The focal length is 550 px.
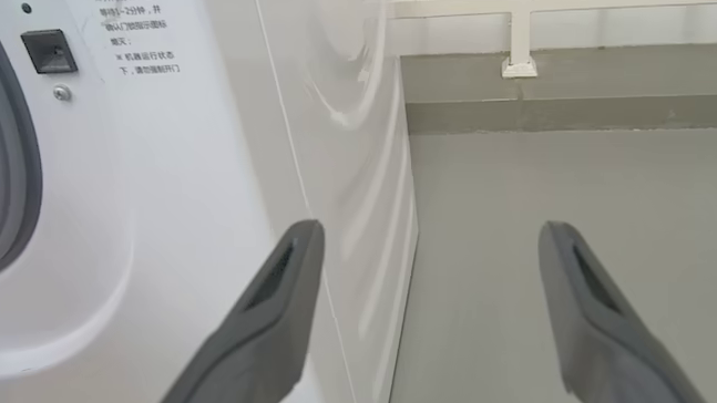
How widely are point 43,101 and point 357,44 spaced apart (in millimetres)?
242

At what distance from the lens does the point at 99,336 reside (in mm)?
381

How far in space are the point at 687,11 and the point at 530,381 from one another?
0.89m

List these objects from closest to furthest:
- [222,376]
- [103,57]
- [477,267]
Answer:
[222,376], [103,57], [477,267]

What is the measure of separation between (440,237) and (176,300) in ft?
1.68

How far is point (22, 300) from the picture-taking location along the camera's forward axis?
409 mm

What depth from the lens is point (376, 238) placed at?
0.53 m

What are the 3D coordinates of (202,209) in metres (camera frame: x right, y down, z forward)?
(-0.082, 0.004, 0.295)

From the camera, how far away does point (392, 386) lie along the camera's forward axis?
24.34 inches

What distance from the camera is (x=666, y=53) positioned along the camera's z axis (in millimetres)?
1053

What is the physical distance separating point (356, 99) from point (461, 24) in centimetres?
73.6

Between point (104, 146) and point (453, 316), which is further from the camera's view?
point (453, 316)

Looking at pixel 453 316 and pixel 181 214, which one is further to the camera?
pixel 453 316

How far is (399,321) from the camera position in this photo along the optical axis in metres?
0.65

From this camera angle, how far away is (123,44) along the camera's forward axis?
0.802 feet

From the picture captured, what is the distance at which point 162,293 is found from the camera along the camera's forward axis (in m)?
0.34

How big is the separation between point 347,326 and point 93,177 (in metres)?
0.21

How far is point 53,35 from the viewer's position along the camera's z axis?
0.884ft

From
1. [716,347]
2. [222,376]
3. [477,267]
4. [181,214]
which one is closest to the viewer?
[222,376]

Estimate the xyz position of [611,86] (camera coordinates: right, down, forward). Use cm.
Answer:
(48.3, -21.8, 98.2)

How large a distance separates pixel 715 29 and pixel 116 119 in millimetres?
1203

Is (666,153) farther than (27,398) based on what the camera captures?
Yes

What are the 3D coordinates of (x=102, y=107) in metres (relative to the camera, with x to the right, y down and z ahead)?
(-0.133, -0.049, 0.291)
